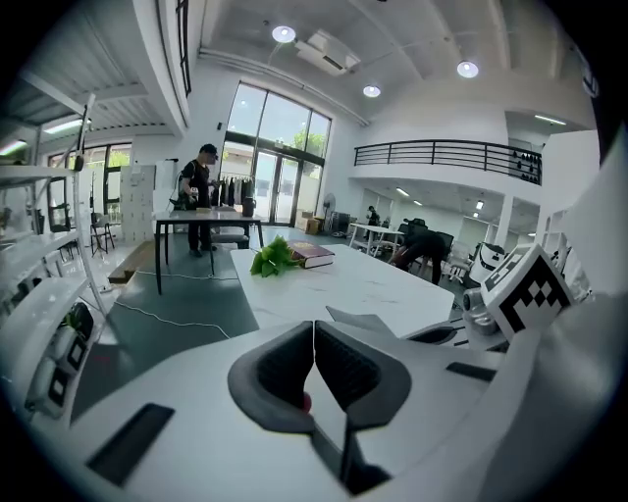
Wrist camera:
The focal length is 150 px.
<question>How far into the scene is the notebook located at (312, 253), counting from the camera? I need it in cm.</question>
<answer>About 60.0 cm.</answer>
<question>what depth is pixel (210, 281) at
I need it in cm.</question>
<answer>About 153.8 cm.</answer>
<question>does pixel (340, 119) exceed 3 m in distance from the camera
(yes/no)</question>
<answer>Yes.</answer>
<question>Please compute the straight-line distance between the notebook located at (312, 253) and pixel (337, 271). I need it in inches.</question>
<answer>About 4.8 in.</answer>
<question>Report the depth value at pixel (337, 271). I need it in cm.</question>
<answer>About 58.6 cm.</answer>
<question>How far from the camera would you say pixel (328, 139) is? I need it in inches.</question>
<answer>About 187.9 in.</answer>
